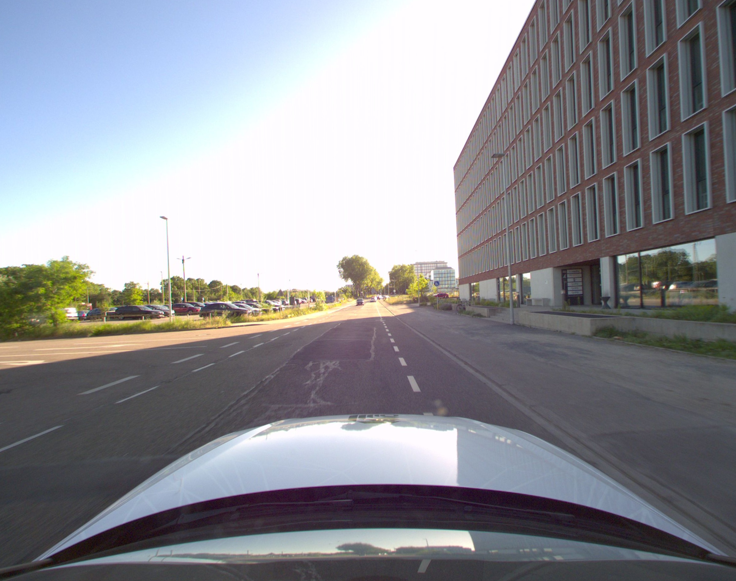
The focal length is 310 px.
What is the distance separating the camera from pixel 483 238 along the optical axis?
35460 millimetres

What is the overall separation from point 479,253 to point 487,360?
105 ft

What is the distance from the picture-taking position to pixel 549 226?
68.2 feet

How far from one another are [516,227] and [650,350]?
67.2 feet

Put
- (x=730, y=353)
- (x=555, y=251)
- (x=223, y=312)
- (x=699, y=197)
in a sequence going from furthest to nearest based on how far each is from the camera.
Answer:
(x=223, y=312), (x=555, y=251), (x=699, y=197), (x=730, y=353)

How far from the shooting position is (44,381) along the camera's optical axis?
777cm

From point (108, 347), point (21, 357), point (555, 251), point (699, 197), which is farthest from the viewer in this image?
point (555, 251)

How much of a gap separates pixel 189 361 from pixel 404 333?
8.84 meters

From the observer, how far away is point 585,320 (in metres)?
10.5

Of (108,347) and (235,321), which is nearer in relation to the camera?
(108,347)

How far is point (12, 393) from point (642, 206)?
21318mm

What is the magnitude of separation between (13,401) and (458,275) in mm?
46617

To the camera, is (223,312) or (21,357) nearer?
(21,357)

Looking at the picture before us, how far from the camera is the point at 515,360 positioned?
707cm

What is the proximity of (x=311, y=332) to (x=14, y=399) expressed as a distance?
32.8 feet

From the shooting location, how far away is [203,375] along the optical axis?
6932 mm

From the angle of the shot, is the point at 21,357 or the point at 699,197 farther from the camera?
the point at 21,357

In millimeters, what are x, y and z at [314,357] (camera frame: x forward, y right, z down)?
(8098, -1407, 1763)

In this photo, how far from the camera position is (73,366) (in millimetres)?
9563

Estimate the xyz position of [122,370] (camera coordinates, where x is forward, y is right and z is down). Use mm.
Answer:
(8524, -6833, 2202)

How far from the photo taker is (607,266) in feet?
50.9

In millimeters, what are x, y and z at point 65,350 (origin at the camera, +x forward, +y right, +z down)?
(13502, -13283, 2627)

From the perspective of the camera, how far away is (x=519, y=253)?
85.4ft
